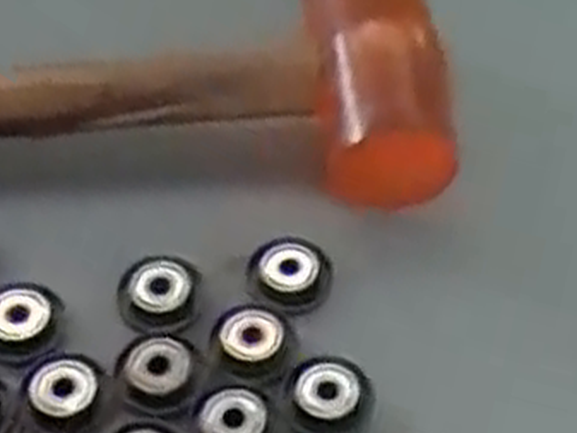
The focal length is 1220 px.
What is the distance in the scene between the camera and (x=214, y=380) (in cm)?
43.6

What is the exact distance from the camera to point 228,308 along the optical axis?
0.458m

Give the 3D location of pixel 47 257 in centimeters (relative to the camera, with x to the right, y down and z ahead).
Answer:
(-9.3, 1.6, 47.6)

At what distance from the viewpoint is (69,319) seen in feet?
1.499

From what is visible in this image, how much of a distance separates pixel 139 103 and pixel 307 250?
91 mm

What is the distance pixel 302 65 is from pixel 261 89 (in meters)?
0.020

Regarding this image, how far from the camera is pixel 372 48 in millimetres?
498

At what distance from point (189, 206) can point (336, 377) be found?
4.09 inches

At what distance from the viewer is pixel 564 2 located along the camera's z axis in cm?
67.0

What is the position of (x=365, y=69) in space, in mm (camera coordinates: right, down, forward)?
(31, -60, 495)

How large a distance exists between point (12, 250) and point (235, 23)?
186 millimetres

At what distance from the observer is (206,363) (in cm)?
44.1

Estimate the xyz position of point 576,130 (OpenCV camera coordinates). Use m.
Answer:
(0.196, -0.058, 0.819)

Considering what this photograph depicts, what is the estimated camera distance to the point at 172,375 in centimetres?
43.6

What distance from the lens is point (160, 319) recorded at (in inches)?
17.92

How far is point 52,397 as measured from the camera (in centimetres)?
43.2

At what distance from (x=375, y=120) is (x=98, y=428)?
0.526 feet
